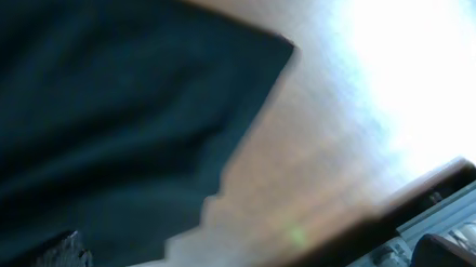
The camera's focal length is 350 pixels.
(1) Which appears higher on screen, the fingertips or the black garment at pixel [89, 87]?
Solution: The black garment at pixel [89, 87].
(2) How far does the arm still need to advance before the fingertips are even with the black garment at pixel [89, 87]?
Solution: 143 mm.
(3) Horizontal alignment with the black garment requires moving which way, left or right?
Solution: Left.
